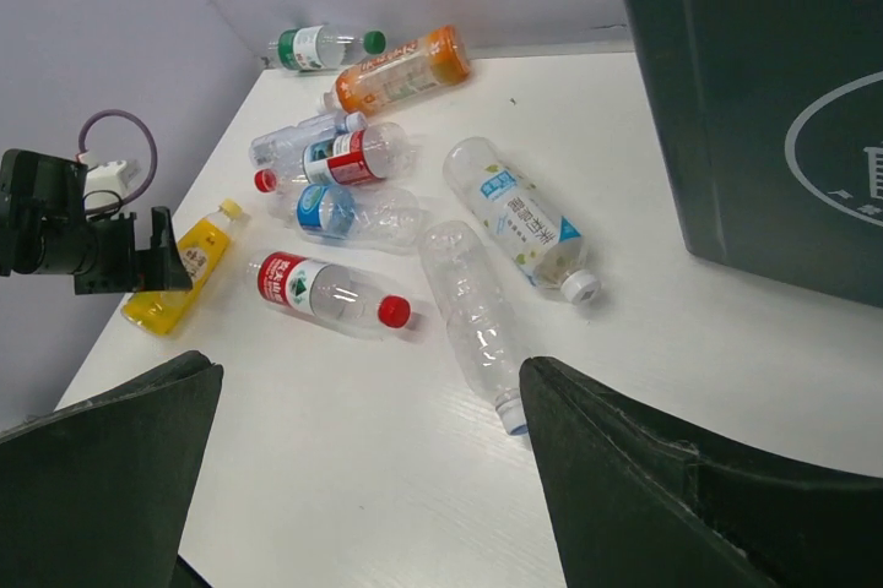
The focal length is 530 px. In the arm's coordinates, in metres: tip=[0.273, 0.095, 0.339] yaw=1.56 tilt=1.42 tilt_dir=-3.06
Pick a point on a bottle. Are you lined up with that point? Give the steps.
Bottle: at (535, 233)
Going straight down, the gripper lands at: (587, 507)
Gap right in the picture: about 0.007 m, after correcting for the viewing angle (in raw pixels, the point is left of the landing spot)
Gap up in the picture: about 0.217 m
Picture right, in the arm's axes = (cos(yaw), sin(yaw)) = (cos(1.56), sin(1.56)) = (0.011, 1.000)
Picture up, in the arm's axes = (-sin(yaw), cos(yaw)) = (-1.000, 0.011)
Move = gap right * picture right + gap up * picture up = 0.007 * (0.011, 1.000) + 0.217 * (-1.000, 0.011) = (-0.217, 0.009) m
Target = tip + move = (0.273, 0.095) + (-0.217, 0.009) = (0.056, 0.104) m
Length of the move = sqrt((-0.217)^2 + 0.009^2) = 0.217 m
Lined up (within 0.02 m)? 0.217 >= 0.02, so no
